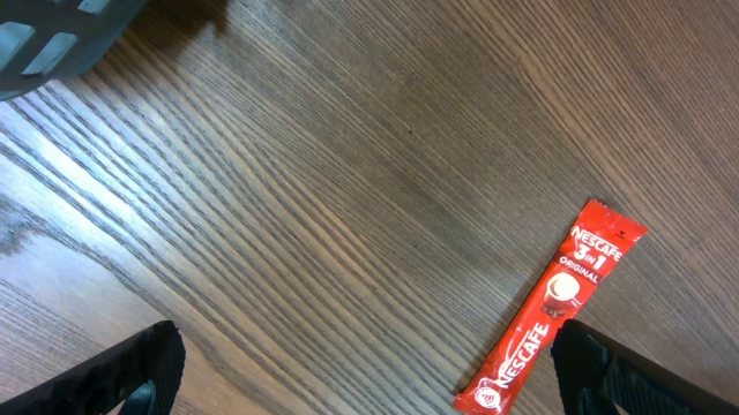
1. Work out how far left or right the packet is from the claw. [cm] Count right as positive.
13.6
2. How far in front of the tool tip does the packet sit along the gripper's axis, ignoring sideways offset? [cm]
11.8
